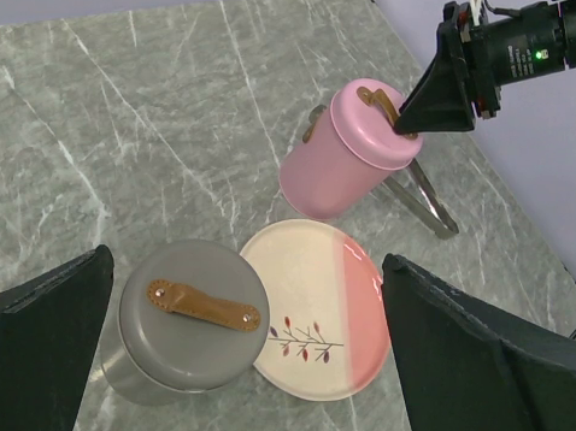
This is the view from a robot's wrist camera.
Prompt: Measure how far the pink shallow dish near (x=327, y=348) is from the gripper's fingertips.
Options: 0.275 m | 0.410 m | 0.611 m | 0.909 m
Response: 0.410 m

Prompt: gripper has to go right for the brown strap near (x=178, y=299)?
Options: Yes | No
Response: No

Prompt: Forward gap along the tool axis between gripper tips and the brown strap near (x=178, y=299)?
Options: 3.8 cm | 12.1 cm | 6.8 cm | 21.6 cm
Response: 6.8 cm

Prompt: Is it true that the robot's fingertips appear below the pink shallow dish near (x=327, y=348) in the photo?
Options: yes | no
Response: no

